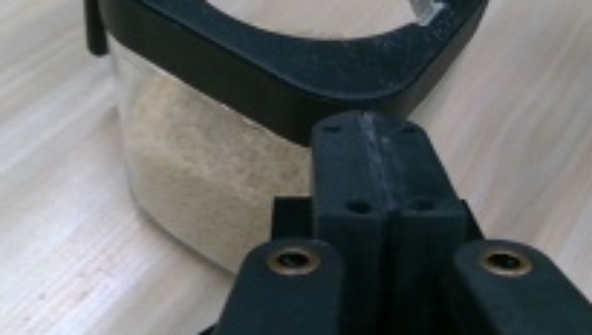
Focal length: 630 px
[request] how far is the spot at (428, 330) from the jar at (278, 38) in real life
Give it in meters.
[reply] 0.063 meters
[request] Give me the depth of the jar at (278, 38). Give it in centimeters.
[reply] 11.8 centimeters
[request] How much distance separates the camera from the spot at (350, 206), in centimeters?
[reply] 8.0 centimeters
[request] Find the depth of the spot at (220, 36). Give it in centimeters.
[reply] 11.7 centimeters
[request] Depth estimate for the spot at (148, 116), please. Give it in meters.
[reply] 0.149 meters
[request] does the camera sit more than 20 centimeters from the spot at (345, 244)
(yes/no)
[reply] no
